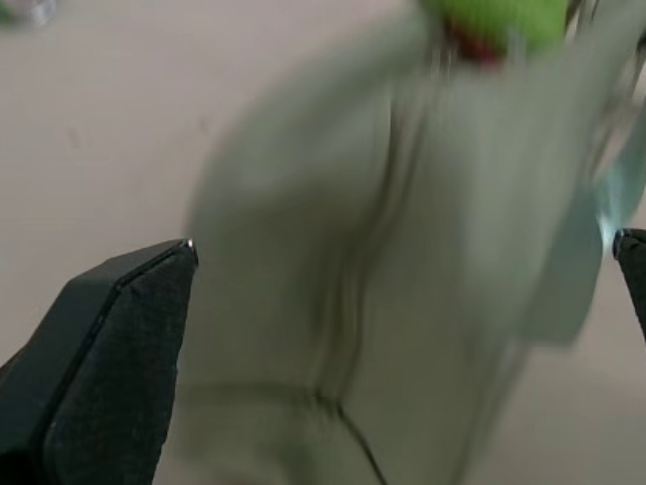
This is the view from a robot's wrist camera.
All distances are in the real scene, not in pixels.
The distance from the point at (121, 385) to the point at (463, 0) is 14 centimetres.
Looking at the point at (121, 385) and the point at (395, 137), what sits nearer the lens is the point at (121, 385).
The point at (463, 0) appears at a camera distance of 17 centimetres.
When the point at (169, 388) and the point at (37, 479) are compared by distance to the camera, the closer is the point at (37, 479).
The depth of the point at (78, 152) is 36 centimetres.
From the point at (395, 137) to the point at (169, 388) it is 6 centimetres.
